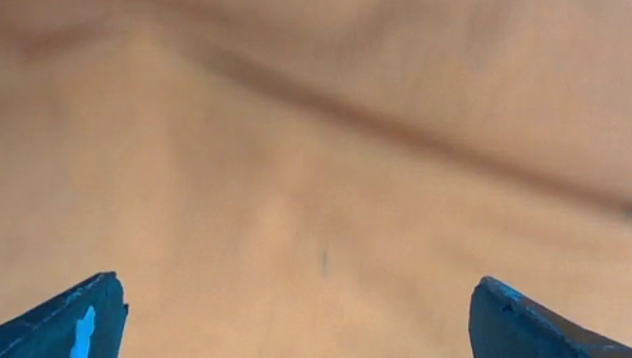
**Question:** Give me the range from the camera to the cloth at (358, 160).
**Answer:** about 214 millimetres

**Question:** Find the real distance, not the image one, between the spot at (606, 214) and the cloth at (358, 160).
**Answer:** about 116 millimetres

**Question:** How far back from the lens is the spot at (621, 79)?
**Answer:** about 231 millimetres

